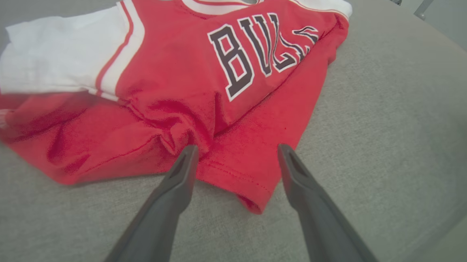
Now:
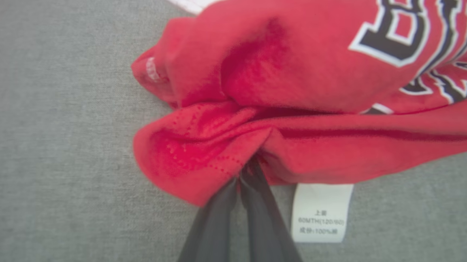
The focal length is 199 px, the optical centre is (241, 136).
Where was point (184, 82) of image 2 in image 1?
moved
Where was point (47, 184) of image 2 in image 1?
out of view
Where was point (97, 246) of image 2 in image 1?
out of view
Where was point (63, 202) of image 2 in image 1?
out of view
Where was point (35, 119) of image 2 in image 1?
out of view
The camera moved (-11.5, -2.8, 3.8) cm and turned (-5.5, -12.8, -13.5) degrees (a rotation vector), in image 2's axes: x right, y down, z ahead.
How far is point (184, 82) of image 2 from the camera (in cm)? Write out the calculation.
In image 1: it moved, so can't triangulate
Depth by eye: about 7.0 cm
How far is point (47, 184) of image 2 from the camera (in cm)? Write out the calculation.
In image 1: out of view, so can't triangulate
Depth by eye: about 9.5 cm
